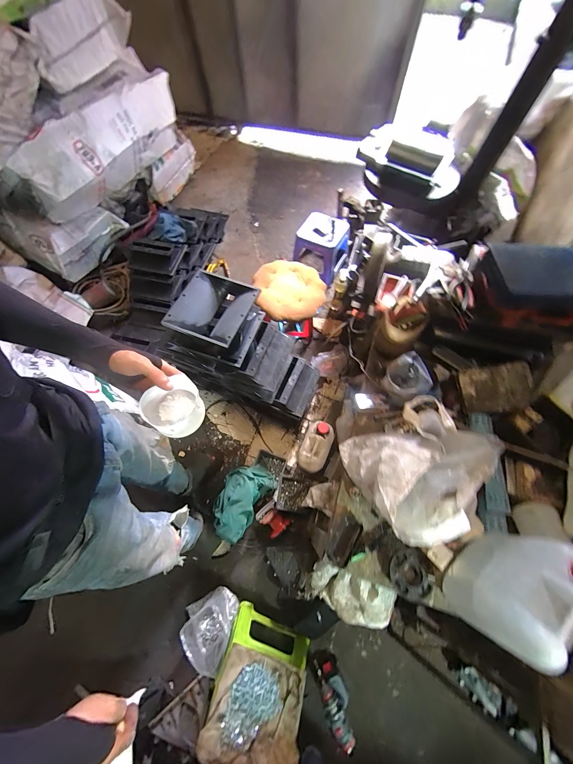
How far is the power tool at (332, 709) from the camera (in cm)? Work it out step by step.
Edges: (318, 649), (351, 755)
Actual size across the line of sight ≈ 35.9 cm
Apparent size = √((351 − 318)² + (755 − 649)²) = 111 px
Focal length ≈ 270 px
Distance = focal length × actual size / apparent size = 270 × 35.9 / 111 = 87.3 cm
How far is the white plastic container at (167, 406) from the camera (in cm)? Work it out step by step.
Edges: (143, 421), (198, 390)
Actual size across the line of sight ≈ 10.7 cm
Apparent size = √((198 − 143)² + (421 − 390)²) = 63 px
Distance = focal length × actual size / apparent size = 270 × 10.7 / 63 = 45.9 cm
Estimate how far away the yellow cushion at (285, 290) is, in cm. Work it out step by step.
Edges: (252, 285), (326, 285)
Actual size across the line of sight ≈ 34.7 cm
Apparent size = 326 − 252 = 74 px
Distance = focal length × actual size / apparent size = 270 × 34.7 / 74 = 126.6 cm
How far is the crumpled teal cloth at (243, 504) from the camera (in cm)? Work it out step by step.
Edges: (264, 467), (217, 536)
Actual size across the line of sight ≈ 32.4 cm
Apparent size = √((264 − 217)² + (536 − 467)²) = 83 px
Distance = focal length × actual size / apparent size = 270 × 32.4 / 83 = 105.4 cm
